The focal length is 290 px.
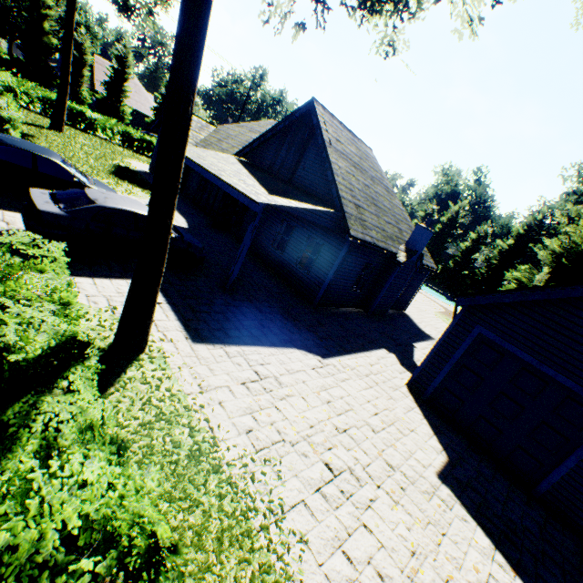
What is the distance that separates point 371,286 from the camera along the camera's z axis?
15.3 meters

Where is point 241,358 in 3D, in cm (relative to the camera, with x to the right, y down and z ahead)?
(-123, 165, 720)

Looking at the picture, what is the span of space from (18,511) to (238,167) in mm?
13840

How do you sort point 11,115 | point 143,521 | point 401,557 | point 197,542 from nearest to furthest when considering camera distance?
point 143,521
point 197,542
point 401,557
point 11,115

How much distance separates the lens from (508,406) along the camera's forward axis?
8117mm

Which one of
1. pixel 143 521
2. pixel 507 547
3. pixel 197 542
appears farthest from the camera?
pixel 507 547

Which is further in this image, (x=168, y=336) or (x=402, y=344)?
(x=402, y=344)

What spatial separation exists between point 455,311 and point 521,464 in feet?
14.5

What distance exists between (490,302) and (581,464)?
428cm

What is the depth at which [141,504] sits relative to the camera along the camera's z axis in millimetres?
2438

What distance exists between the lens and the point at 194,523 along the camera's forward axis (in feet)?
12.0

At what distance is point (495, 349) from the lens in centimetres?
841

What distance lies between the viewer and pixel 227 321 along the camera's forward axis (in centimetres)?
846

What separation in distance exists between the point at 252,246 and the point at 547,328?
12.6m

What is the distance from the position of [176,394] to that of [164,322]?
234cm

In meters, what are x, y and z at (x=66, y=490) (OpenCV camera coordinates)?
(-1.73, 1.53, 2.24)

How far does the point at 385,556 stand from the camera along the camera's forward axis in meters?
4.45

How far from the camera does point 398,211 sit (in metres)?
17.1

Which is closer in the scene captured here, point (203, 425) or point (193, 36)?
point (193, 36)

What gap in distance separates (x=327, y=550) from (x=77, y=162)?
20469 mm

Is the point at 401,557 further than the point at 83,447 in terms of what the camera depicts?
Yes

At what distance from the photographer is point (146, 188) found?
721 inches

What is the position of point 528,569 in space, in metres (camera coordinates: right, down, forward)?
(4.41, 5.18, 5.42)
